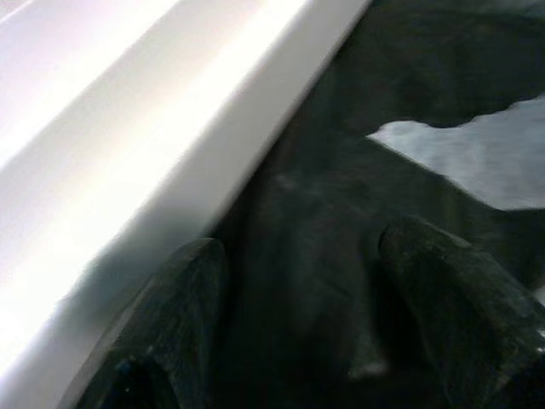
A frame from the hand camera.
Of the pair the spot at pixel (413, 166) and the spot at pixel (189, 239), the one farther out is the spot at pixel (413, 166).
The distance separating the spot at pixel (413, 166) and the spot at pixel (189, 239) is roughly 8.1 cm.
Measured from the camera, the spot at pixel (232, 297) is 10.4 cm away.
